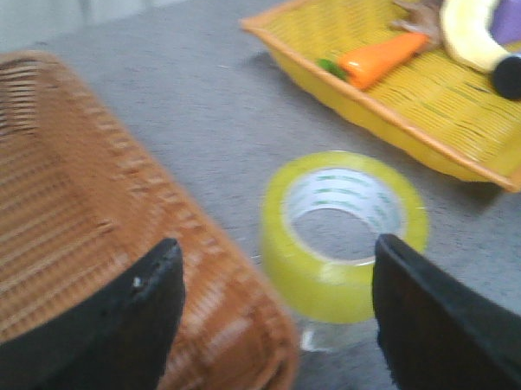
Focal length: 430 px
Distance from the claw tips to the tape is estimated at 14cm.
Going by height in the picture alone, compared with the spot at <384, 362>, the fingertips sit higher.
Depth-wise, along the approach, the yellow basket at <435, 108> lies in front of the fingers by 33cm.
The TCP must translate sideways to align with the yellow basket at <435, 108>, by 16cm to the right.
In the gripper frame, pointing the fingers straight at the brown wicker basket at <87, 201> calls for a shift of 14cm to the left and 7cm down.
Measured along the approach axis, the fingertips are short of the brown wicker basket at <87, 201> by 20cm.
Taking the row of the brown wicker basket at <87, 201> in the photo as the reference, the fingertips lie below it.
